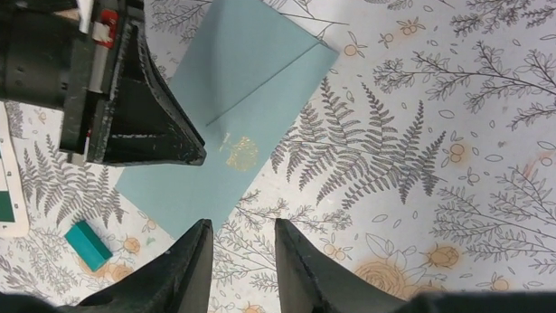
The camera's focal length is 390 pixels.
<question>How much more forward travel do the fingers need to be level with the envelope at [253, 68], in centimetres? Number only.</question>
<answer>19.1</answer>
